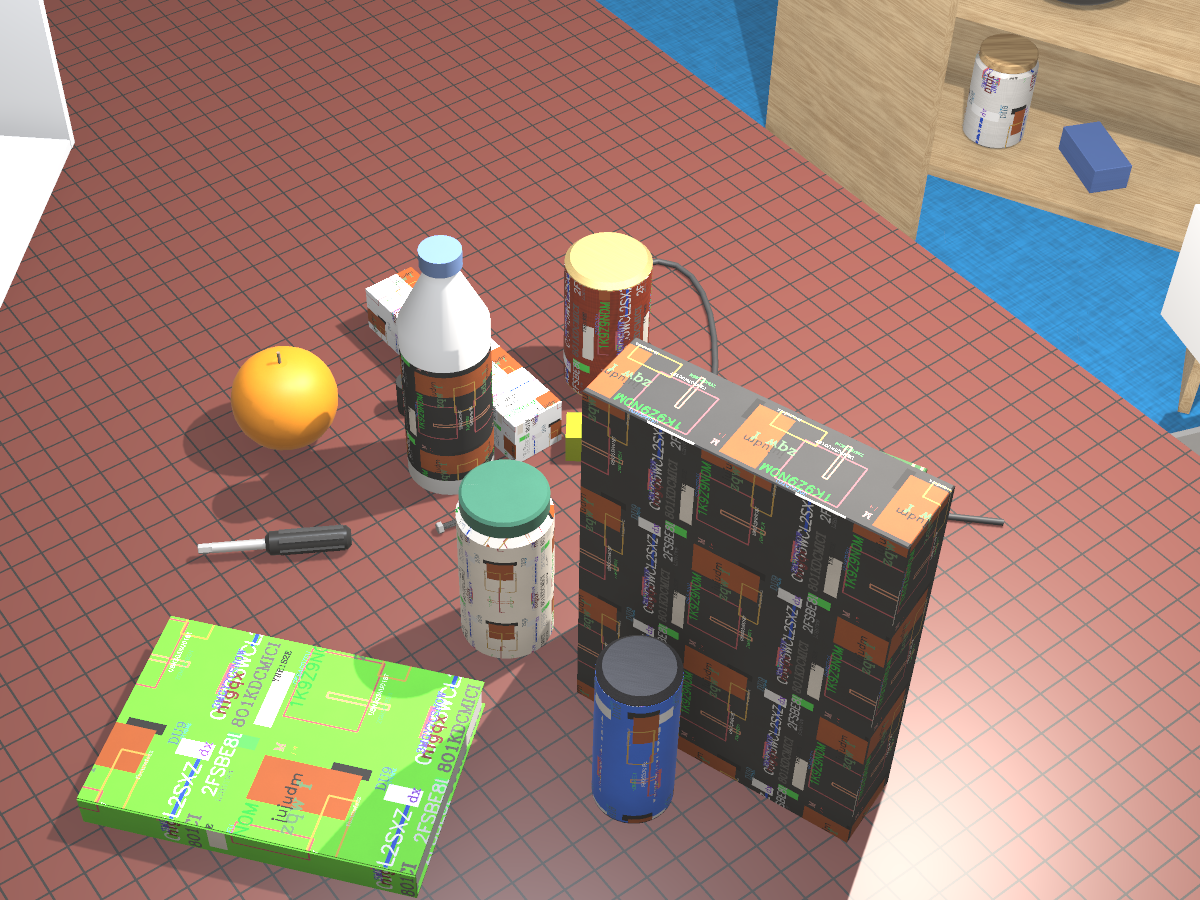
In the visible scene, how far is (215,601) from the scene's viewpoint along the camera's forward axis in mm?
1325

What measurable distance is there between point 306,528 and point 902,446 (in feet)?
1.493

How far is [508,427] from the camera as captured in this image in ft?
4.594

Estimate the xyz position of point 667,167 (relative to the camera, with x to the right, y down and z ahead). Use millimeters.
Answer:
(60, -251, 1678)

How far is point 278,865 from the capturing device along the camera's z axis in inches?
46.37

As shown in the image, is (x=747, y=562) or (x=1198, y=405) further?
(x=1198, y=405)

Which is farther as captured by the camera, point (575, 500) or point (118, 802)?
point (575, 500)

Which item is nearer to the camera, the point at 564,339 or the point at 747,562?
the point at 747,562

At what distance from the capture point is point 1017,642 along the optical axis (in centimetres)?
131.3

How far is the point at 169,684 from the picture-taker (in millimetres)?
1243

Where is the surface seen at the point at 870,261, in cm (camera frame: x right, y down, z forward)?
(22.9, -15.9, 159.4)

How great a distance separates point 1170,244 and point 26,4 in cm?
159.9

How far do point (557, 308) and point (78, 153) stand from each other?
47.1 cm

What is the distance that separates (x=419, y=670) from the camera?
1.255 m

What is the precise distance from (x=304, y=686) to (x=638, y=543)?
0.872 feet

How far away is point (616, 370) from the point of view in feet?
3.549

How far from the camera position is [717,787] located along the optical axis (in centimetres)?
122.5

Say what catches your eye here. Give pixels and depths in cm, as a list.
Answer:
- book (287,755): 120.6 cm
- bottle (445,371): 130.8 cm
